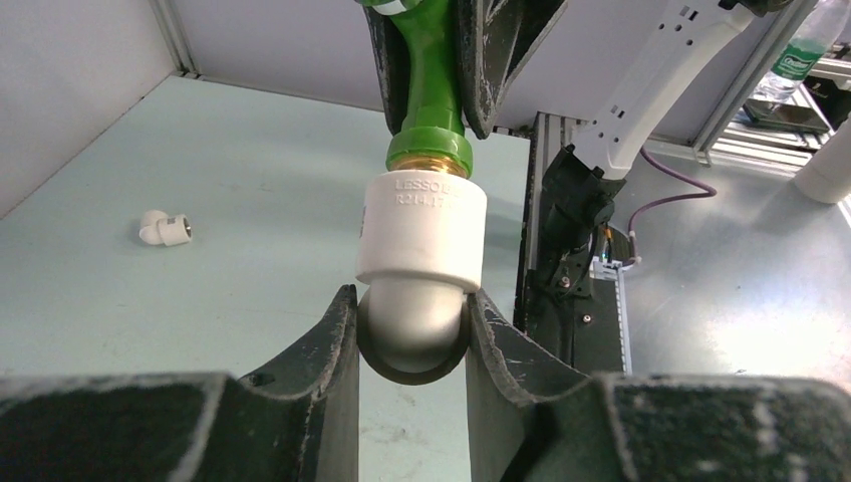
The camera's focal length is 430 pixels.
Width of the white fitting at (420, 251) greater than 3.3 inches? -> no
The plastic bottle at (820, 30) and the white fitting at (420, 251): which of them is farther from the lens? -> Seen from the camera, of the plastic bottle at (820, 30) and the white fitting at (420, 251) the further one is the plastic bottle.
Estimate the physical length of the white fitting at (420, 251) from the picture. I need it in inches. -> At its longest, the white fitting at (420, 251) measures roughly 2.2 inches.
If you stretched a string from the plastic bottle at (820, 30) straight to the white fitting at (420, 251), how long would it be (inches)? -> Taking depth into account, the plastic bottle at (820, 30) and the white fitting at (420, 251) are 41.8 inches apart.
